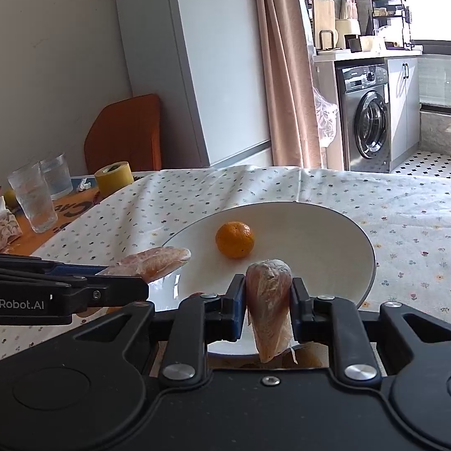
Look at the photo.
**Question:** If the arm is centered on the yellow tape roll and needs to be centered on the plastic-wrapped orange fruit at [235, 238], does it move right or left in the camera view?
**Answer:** Right

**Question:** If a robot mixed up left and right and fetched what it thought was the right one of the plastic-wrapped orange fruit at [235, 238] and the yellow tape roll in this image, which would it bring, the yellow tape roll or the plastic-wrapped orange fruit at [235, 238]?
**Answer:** The yellow tape roll

